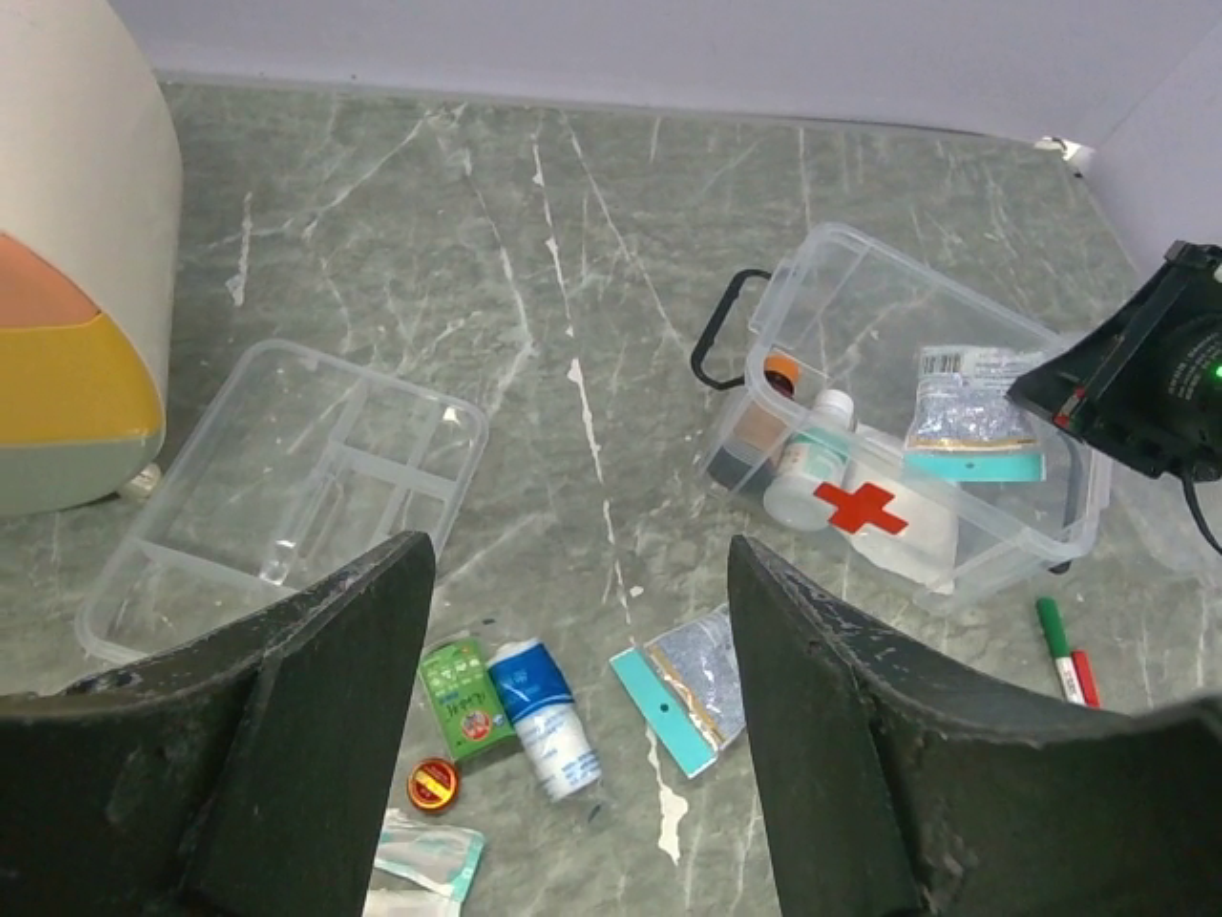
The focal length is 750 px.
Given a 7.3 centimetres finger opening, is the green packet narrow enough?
Yes

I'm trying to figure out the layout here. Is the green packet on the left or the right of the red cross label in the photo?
left

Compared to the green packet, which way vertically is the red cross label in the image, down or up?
up

